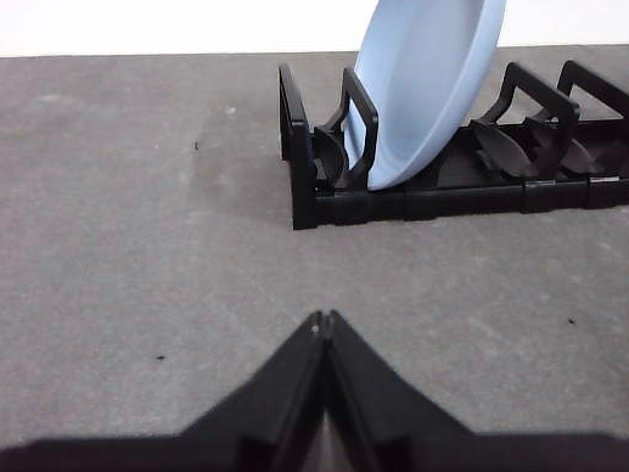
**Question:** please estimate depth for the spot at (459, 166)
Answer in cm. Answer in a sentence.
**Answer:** The spot at (459, 166) lies at roughly 44.8 centimeters from the camera.

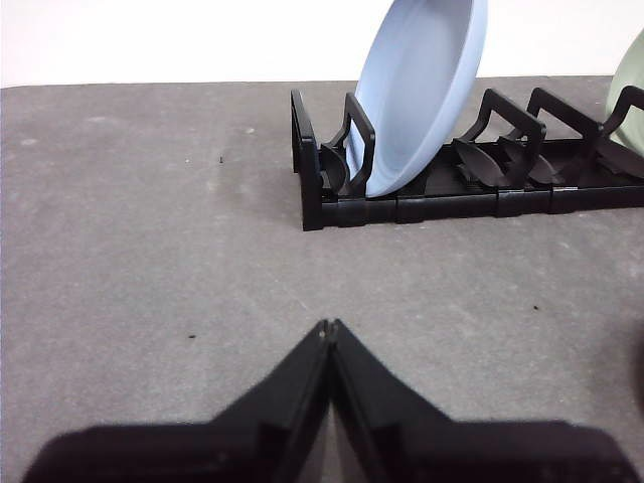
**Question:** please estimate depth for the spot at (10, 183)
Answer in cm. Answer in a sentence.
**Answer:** The spot at (10, 183) lies at roughly 41.9 centimeters from the camera.

